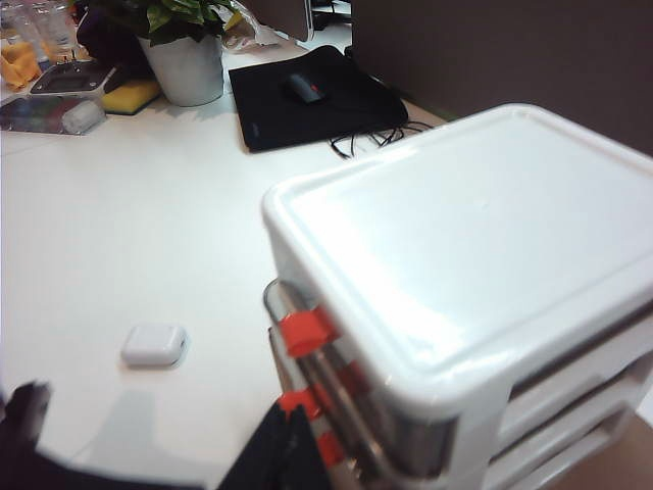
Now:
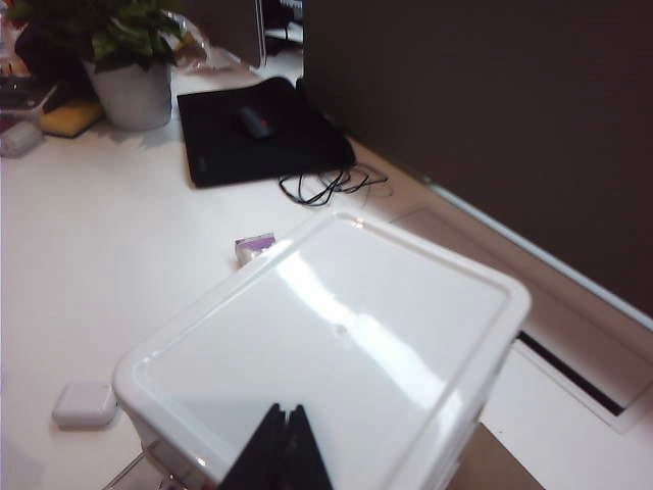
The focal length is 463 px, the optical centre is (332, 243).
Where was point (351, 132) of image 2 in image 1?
[402, 92]
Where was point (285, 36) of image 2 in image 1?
[331, 10]
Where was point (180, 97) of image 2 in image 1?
[231, 71]
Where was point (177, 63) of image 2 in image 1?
[226, 43]
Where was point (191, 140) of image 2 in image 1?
[243, 109]
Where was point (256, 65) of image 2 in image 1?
[304, 39]
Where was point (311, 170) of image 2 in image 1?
[363, 130]
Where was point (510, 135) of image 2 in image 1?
[579, 67]
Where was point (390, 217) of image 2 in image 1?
hidden
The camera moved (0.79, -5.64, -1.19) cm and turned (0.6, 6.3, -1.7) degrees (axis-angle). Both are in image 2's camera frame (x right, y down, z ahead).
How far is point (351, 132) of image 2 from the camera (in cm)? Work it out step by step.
In image 1: (402, 92)
Lens distortion: small
With the camera's turn undone = (402, 92) rotated by (-0.6, -6.3, 1.7) degrees = (355, 100)
Parallax in y = 100 - 132 = -32 px
Pixels from centre = 100 - 243 = -143 px
Depth = (focal length * move down - pixels from centre * move ahead) / parallax = (463 * (-5.64) - (-143) * (-1.19)) / (-32) = (-2611.32 - 170.17) / (-32) = -2781.49 / (-32) = 86.9 cm
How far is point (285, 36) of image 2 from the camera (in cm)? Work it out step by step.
In image 1: (331, 10)
Lens distortion: small
With the camera's turn undone = (331, 10) rotated by (-0.6, -6.3, 1.7) degrees = (287, 14)
Parallax in y = 14 - 36 = -22 px
Pixels from centre = 14 - 243 = -229 px
Depth = (focal length * move down - pixels from centre * move ahead) / parallax = (463 * (-5.64) - (-229) * (-1.19)) / (-22) = (-2611.32 - 272.51) / (-22) = -2883.83 / (-22) = 131.1 cm
